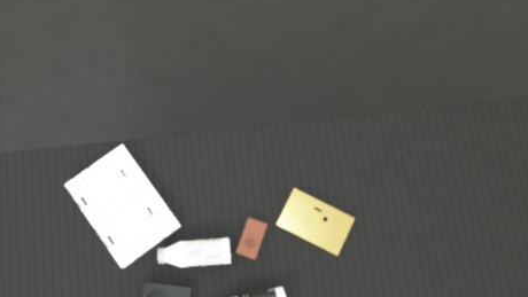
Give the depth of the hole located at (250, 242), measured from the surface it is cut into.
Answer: 0.3 inches
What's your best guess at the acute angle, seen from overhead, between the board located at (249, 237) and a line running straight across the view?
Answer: 71°
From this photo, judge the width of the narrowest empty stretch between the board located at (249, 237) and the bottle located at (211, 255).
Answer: 0.5 inches
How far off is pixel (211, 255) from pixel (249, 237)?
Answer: 3.7 inches
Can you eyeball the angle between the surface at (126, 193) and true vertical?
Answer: 90°
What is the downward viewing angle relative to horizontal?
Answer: 79°
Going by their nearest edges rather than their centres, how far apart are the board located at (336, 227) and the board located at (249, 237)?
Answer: 0.7 inches
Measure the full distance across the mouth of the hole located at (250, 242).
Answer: 0.8 inches
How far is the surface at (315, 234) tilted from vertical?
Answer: 89°
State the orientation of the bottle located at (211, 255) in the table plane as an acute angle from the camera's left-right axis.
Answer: 5°
